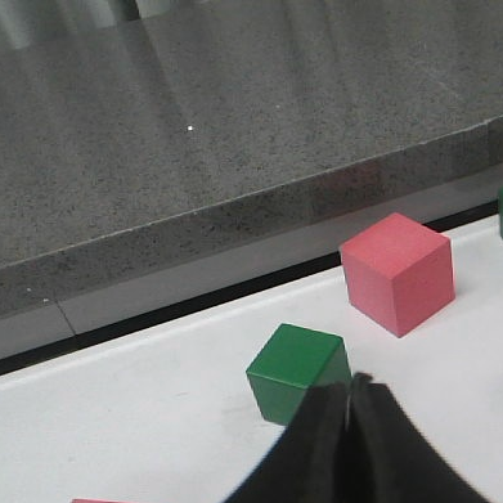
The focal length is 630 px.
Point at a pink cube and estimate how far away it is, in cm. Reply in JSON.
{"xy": [398, 264], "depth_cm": 45.4}
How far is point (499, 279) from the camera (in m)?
0.514
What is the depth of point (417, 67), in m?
0.656
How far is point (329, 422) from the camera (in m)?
0.105
